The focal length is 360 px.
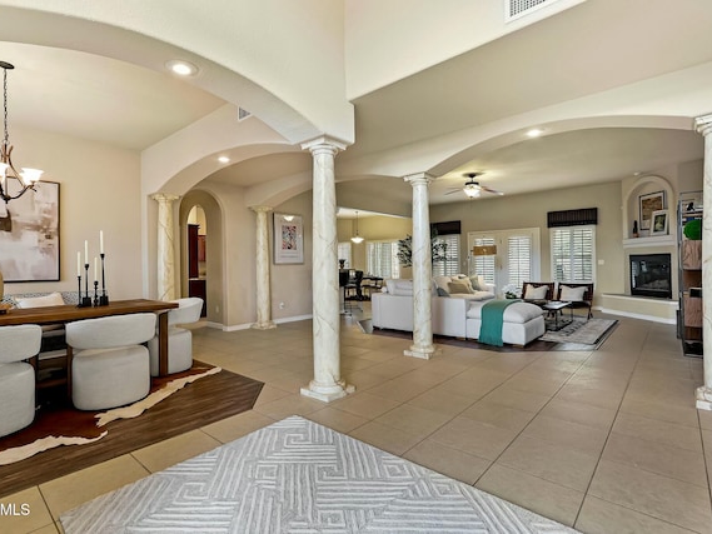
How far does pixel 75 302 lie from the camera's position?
4716 millimetres

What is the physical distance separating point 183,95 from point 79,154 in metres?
2.37

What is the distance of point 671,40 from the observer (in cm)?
273

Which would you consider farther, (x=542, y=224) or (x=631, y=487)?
(x=542, y=224)

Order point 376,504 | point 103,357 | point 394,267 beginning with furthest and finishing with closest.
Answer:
point 394,267
point 103,357
point 376,504

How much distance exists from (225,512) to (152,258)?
4890mm

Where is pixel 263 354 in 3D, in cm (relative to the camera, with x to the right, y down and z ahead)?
(-134, 126, 515)

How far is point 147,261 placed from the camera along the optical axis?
18.6ft

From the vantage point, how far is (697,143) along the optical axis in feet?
19.7

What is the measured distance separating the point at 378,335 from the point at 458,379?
2573 mm

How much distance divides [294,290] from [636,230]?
7.89 metres

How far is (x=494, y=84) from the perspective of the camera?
3.29 metres

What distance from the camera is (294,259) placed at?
323 inches

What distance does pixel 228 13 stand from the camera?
8.42 feet

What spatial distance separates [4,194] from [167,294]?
232cm

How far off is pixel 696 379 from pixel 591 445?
2356mm

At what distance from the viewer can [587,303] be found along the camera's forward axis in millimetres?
8207

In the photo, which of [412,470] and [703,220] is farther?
[703,220]

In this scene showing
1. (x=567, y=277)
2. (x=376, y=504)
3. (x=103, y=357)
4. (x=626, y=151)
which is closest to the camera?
(x=376, y=504)

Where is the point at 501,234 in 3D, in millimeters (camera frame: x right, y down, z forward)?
(4177, -943, 10611)

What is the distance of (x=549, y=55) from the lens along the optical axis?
2.86 m

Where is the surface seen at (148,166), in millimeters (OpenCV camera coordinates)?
(-3277, -1578, 5571)

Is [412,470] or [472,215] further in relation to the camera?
[472,215]
